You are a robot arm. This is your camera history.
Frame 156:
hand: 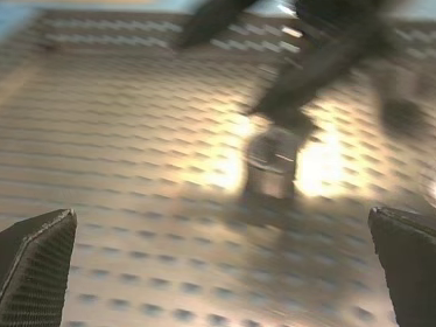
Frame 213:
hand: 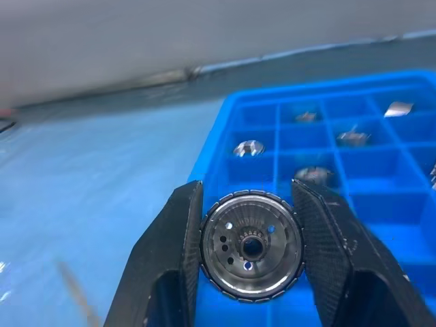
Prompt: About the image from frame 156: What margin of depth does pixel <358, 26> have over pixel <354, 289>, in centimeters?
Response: 3.8

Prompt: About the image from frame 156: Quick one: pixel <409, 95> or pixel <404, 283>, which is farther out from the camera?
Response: pixel <409, 95>

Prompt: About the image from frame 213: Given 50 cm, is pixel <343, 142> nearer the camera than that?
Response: Yes

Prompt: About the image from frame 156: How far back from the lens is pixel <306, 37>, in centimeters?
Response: 26.4

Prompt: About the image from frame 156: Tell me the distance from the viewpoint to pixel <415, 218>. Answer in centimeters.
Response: 9.4

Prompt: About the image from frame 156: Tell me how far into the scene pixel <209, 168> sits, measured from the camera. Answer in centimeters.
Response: 28.7

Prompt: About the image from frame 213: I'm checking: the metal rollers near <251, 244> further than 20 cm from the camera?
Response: No

